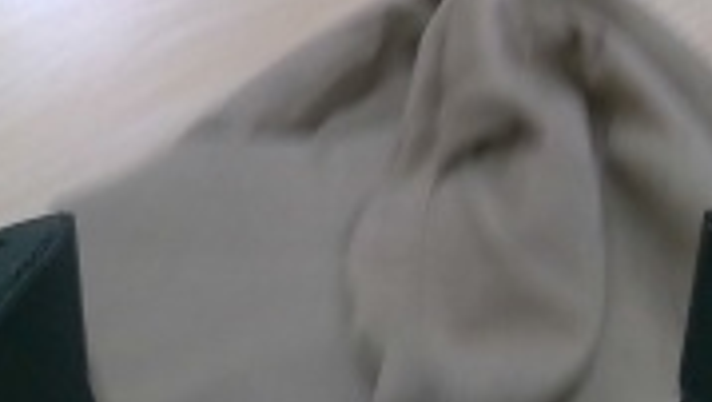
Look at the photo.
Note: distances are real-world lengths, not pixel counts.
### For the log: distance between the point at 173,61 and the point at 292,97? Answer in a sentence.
The vector from the point at 173,61 to the point at 292,97 has a length of 4.1 cm.

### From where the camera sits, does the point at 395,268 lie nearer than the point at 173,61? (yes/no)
Yes.

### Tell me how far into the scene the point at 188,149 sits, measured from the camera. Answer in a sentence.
From the lens, the point at 188,149 is about 23.9 cm away.

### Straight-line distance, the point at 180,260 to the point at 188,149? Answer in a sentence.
A string stretched from the point at 180,260 to the point at 188,149 would measure 3.6 cm.

